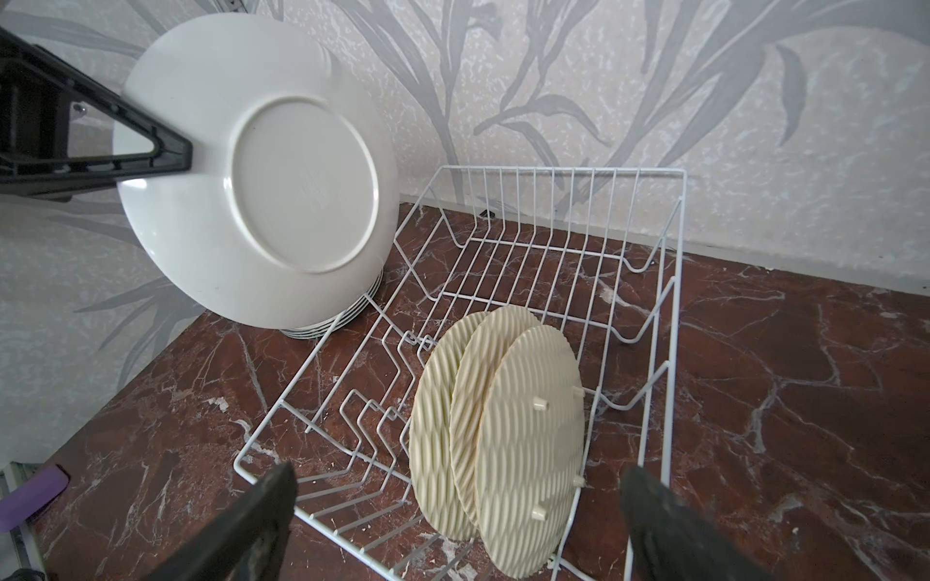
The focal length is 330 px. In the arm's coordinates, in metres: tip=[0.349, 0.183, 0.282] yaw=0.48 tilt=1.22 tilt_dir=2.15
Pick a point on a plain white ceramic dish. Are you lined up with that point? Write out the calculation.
Plain white ceramic dish: at (266, 231)
Where the gripper would land if lowered vertically: (522, 559)
Error right in the picture ≈ -0.125 m
Error up in the picture ≈ 0.139 m
Picture right, in the arm's axes = (cos(yaw), sin(yaw)) = (cos(0.48), sin(0.48)) = (0.887, 0.462)
Picture up, in the arm's axes = (-sin(yaw), cos(yaw)) = (-0.462, 0.887)
Move = error right × picture right + error up × picture up = -0.125 × (0.887, 0.462) + 0.139 × (-0.462, 0.887) = (-0.175, 0.066) m
Target = tip + move = (0.349, 0.183) + (-0.175, 0.066) = (0.174, 0.249) m
Distance to move = √((-0.175)² + 0.066²) = 0.187 m
Lined up (within 0.02 m)? 0.187 ≥ 0.02, so no
